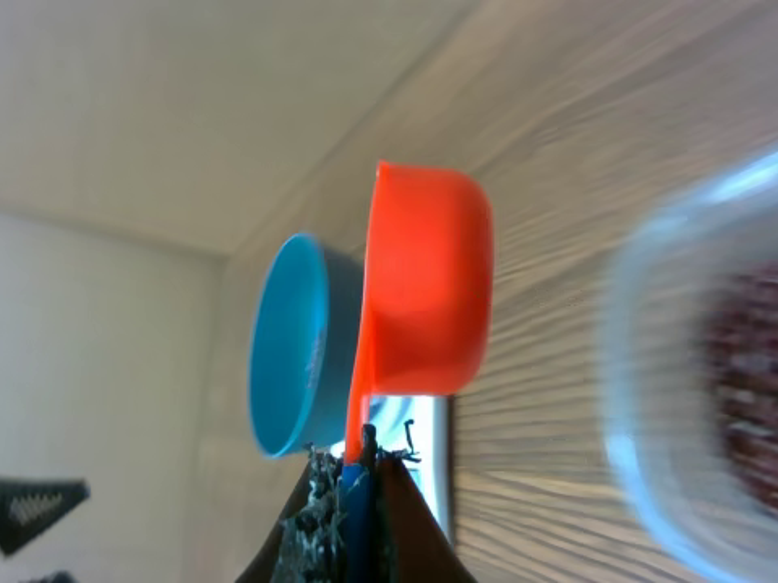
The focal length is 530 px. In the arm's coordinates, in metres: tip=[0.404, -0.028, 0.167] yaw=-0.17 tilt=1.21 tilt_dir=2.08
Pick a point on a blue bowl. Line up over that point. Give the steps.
Blue bowl: pixel (308, 310)
Spot straight below the gripper: (773, 494)
Error right in the image: about -0.323 m
Error up in the image: about 0.158 m
Image right, in the arm's axes = (cos(yaw), sin(yaw)) = (cos(-0.17), sin(-0.17)) = (0.986, -0.169)
Image up, in the arm's axes = (-sin(yaw), cos(yaw)) = (0.169, 0.986)
Move = error right * image right + error up * image up = -0.323 * (0.986, -0.169) + 0.158 * (0.169, 0.986) = (-0.292, 0.210) m
Goal = tip + move = (0.404, -0.028) + (-0.292, 0.210) = (0.112, 0.182) m
Length of the move = sqrt((-0.292)^2 + 0.210^2) = 0.360 m
Lined up to begin with (within 0.02 m)? 0.360 >= 0.02, so no
